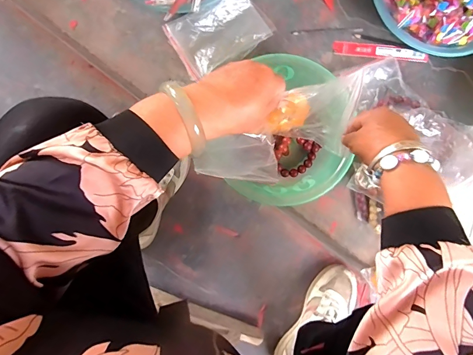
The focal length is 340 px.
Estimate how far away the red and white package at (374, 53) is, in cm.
63.0
